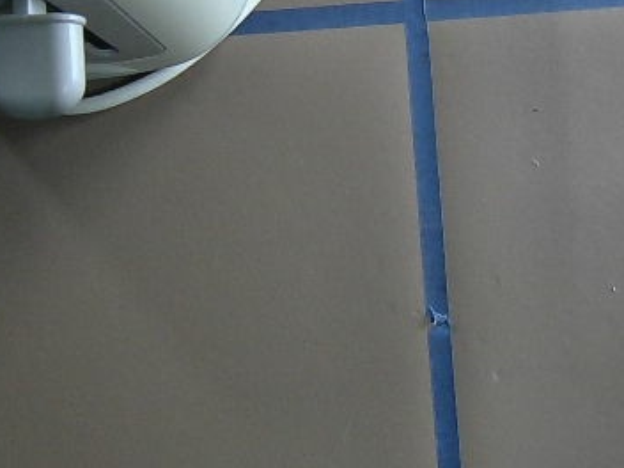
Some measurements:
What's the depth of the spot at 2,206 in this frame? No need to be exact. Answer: 37 centimetres.
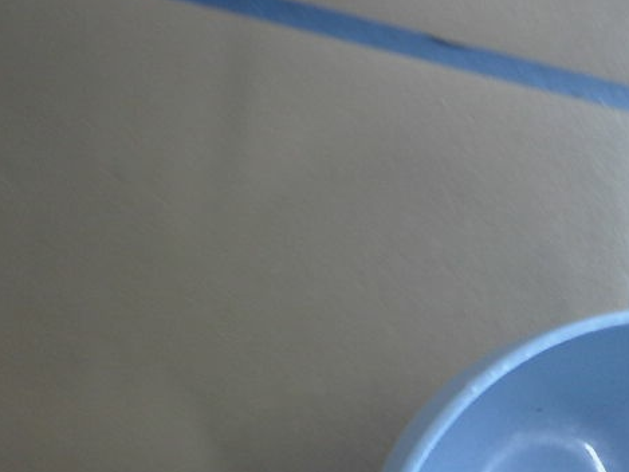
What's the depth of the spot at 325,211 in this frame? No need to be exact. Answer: 21 centimetres.
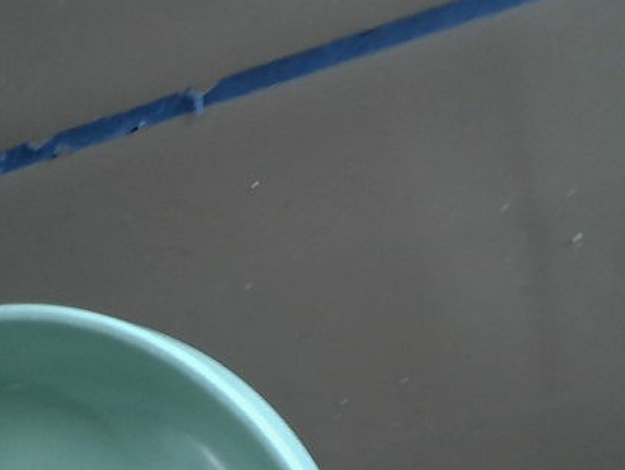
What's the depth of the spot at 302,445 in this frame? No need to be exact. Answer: 29 centimetres.
